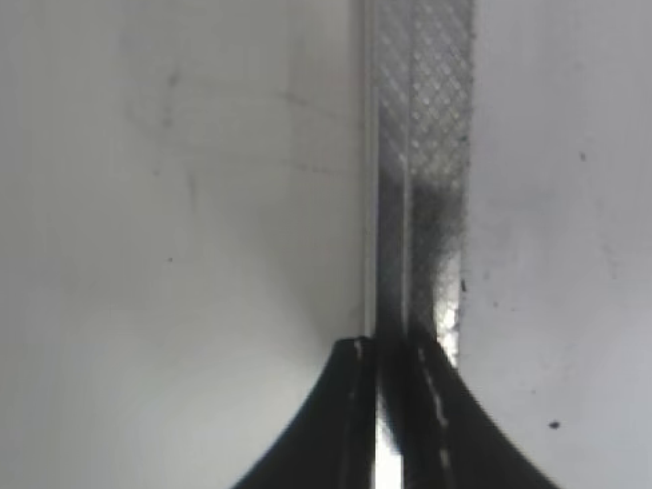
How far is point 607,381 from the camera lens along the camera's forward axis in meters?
0.125

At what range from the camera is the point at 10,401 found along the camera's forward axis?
121 mm

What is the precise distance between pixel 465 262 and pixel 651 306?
37 mm

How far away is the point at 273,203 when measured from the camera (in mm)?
113

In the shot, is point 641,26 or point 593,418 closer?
point 641,26

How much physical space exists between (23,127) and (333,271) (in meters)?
0.055

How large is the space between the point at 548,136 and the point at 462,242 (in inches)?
0.92

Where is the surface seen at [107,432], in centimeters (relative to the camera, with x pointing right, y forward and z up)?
(-3.9, 12.3, -3.4)

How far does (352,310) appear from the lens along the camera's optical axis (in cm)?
11.9

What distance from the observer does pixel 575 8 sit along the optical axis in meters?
0.106

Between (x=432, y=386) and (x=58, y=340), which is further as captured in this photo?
(x=58, y=340)

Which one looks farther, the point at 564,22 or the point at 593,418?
the point at 593,418

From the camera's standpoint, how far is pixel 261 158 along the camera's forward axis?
11.0 cm

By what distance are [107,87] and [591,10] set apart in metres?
0.080

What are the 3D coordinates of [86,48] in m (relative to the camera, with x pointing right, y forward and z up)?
(-0.037, 0.104, 0.030)

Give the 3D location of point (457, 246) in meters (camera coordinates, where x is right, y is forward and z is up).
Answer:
(0.023, 0.116, 0.000)

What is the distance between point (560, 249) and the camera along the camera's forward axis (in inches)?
4.57

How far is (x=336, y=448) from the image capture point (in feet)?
0.273

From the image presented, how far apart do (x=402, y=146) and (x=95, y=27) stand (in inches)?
2.04

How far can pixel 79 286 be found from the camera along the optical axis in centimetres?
11.5
